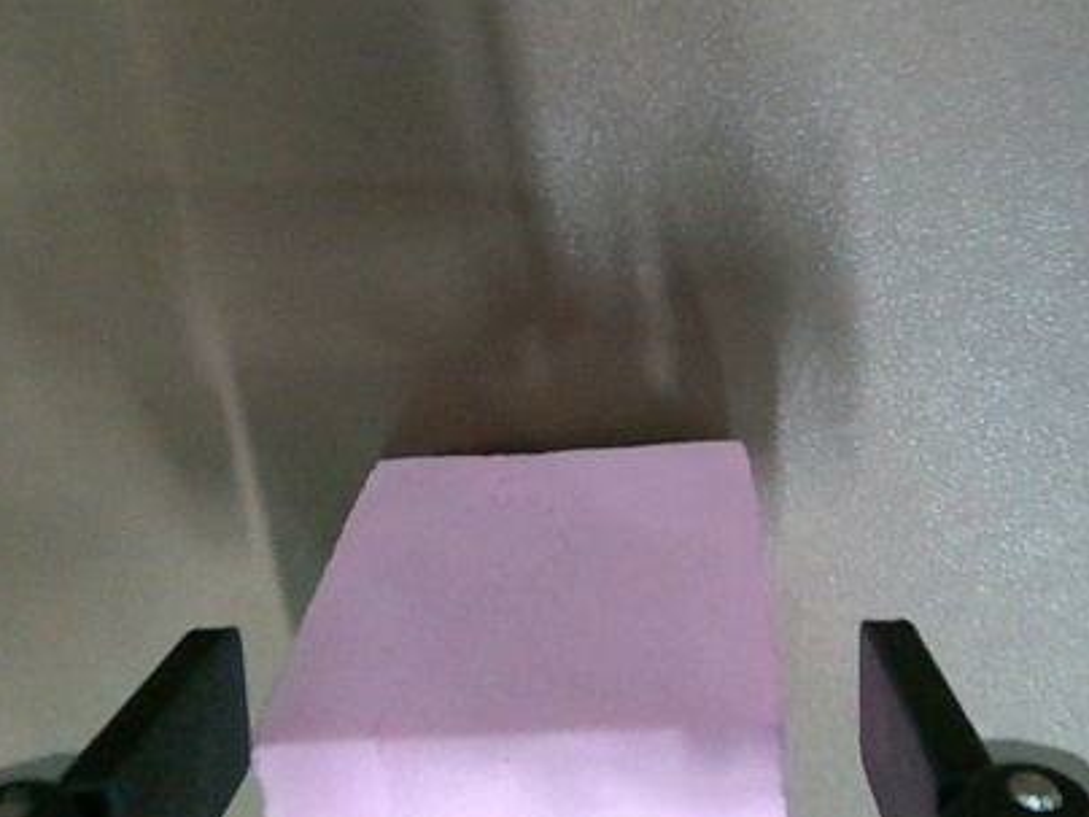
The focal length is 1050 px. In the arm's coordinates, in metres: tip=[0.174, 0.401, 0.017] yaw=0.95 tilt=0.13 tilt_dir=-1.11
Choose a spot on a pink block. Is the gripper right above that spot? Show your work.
Pink block: pixel (537, 686)
Spot straight below the gripper: (554, 637)
Error right in the image ≈ 0.003 m
Error up in the image ≈ 0.015 m (measured in the arm's xy plane; from this camera angle, the point appears below the landing spot)
Image right, in the arm's axes = (cos(yaw), sin(yaw)) = (cos(0.95), sin(0.95)) = (0.582, 0.813)
Image up, in the arm's axes = (-sin(yaw), cos(yaw)) = (-0.813, 0.582)
Move = error right * image right + error up * image up = 0.003 * (0.582, 0.813) + 0.015 * (-0.813, 0.582) = (-0.010, 0.011) m
New position = tip + move = (0.174, 0.401) + (-0.010, 0.011) = (0.164, 0.412) m
Distance to move = sqrt((-0.010)^2 + 0.011^2) = 0.015 m
Lined up (within 0.02 m)? 0.015 < 0.02, so yes
